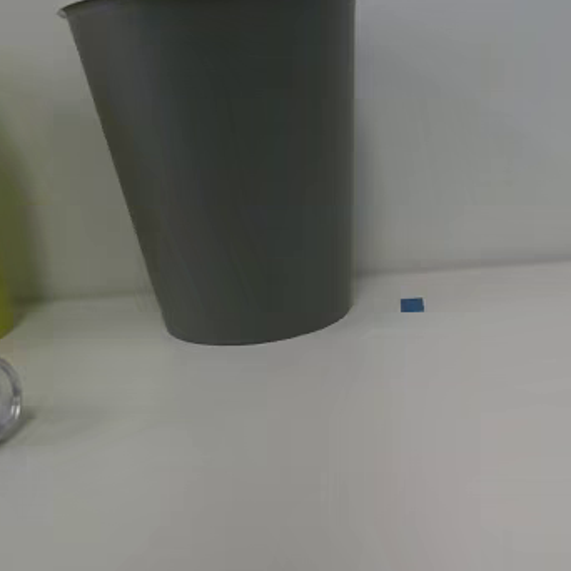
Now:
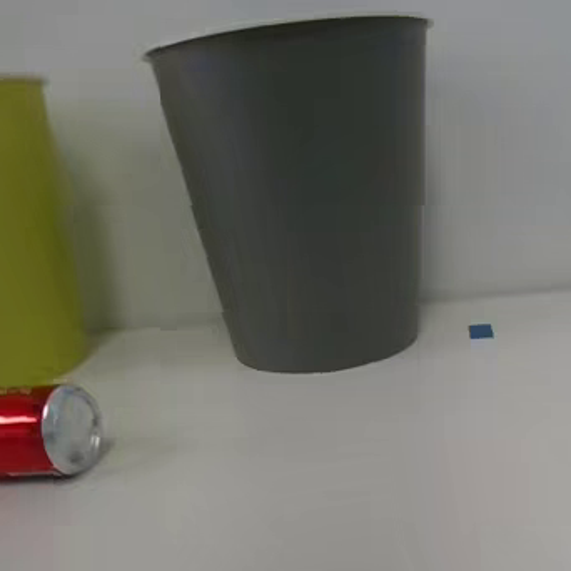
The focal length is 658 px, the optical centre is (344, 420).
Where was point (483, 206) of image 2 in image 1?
[416, 179]
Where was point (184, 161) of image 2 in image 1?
[107, 123]
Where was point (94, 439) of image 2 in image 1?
[14, 409]
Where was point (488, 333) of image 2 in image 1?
[420, 306]
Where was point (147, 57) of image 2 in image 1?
[64, 12]
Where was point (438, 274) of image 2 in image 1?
[371, 247]
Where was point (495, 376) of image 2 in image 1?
[423, 347]
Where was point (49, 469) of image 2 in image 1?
out of view
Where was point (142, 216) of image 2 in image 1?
[67, 181]
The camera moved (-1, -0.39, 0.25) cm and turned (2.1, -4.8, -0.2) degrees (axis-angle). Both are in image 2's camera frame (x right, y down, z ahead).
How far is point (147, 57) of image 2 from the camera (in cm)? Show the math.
Same point in image 1: (64, 12)
Lens distortion: too large to triangulate
Estimated depth ≈ 43.2 cm
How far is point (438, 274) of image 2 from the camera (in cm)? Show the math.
Same point in image 1: (371, 247)
Lens distortion: small
Corrected for the turn = (371, 247) rotated by (-2.1, 4.8, 0.2) degrees = (427, 272)
Parallax in x = 427 - 438 = -11 px
Pixels from centre = 427 - 344 = 83 px
Depth = (focal length × move right - pixels from centre × move ahead) / parallax = (658 × (-1) - 83 × 0.25) / (-11) = (-658 - 20.75) / (-11) = -678.75 / (-11) = 61.7 cm
